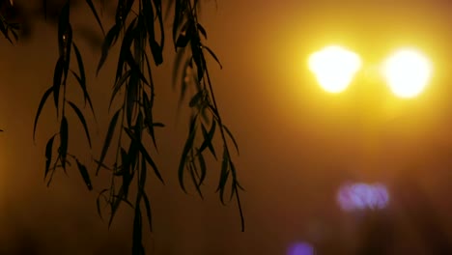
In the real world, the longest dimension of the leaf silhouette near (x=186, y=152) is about 9.5 centimetres.
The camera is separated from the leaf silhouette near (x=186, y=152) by 93.4 centimetres.
